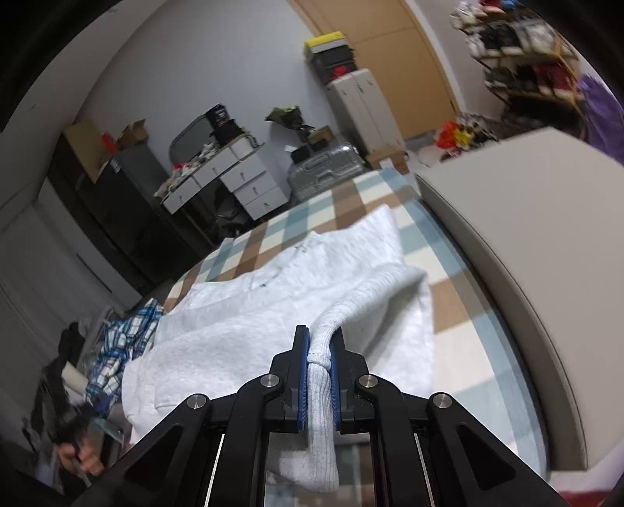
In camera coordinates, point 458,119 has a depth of 1.4 m.
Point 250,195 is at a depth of 1.7 m.
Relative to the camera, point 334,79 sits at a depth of 1.2 m.
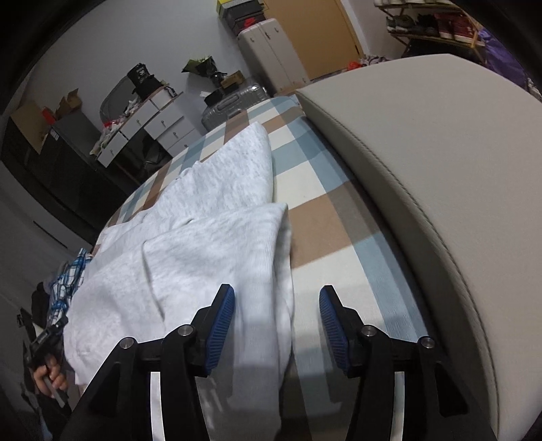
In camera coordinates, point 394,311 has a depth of 0.1 m.
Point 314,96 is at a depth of 0.2 m.
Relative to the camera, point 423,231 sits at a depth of 0.1 m.
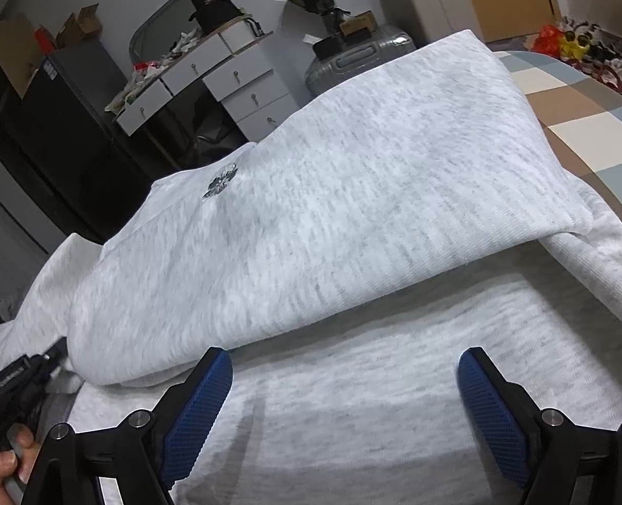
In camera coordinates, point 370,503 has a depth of 0.1 m.
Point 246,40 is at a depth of 1.2 m.
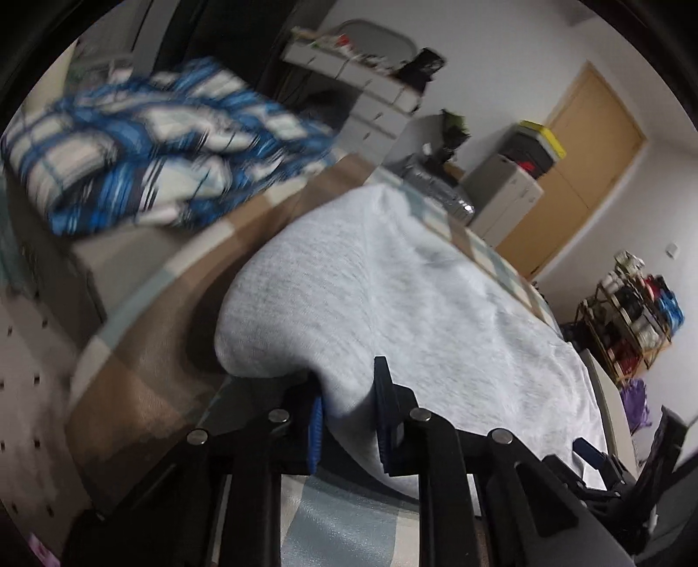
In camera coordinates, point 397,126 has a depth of 1.4 m.
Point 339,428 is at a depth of 0.1 m.
